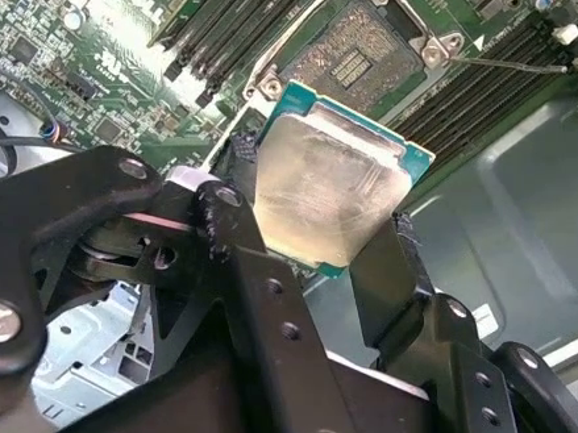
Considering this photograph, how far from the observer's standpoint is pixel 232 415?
2.73 inches

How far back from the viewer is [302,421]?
0.210 feet

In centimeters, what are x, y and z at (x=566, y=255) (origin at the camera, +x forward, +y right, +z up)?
(22.2, 11.8, -1.7)

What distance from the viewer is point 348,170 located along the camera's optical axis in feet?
0.47

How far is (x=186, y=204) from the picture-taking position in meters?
0.12

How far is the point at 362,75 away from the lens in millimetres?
279

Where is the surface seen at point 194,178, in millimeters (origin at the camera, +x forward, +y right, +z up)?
(125, -23, 9)

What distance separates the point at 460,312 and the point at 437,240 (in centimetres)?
17.9

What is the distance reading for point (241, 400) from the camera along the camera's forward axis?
0.235 feet

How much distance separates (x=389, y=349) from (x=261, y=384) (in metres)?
0.06

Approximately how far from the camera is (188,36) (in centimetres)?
26.6

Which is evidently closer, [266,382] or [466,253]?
[266,382]

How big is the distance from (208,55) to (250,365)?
0.23 metres

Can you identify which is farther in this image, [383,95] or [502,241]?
[383,95]

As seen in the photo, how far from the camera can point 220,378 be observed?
0.242 ft

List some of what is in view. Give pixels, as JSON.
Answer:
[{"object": "thin lever wire", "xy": [519, 66]}]

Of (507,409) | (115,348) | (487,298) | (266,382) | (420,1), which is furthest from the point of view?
(115,348)

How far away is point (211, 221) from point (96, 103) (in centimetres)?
21.7
